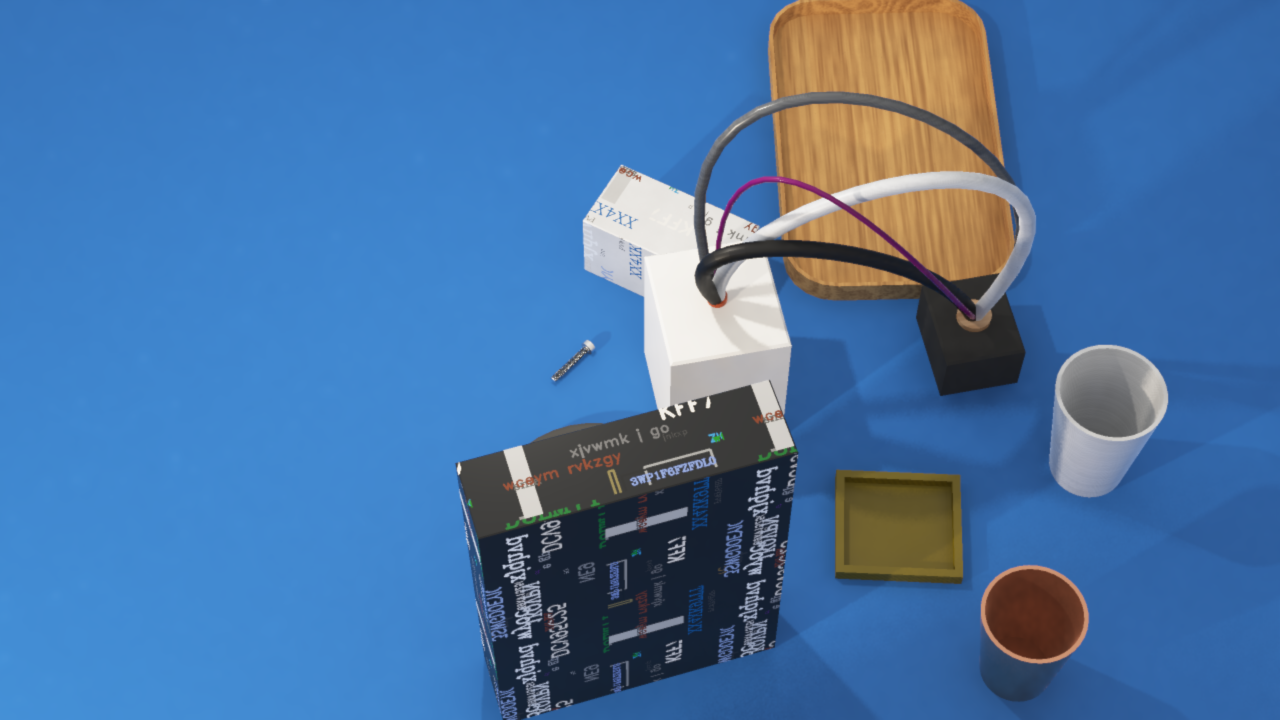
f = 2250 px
The tray near (x=884, y=144): less than 100 centimeters from camera?
1: No
2: Yes
Answer: 1
The point at (x=903, y=45): less than 100 centimeters from camera?
1: Yes
2: No
Answer: 2
The cup near (x=1107, y=408): less than 100 centimeters from camera?
1: No
2: Yes
Answer: 1
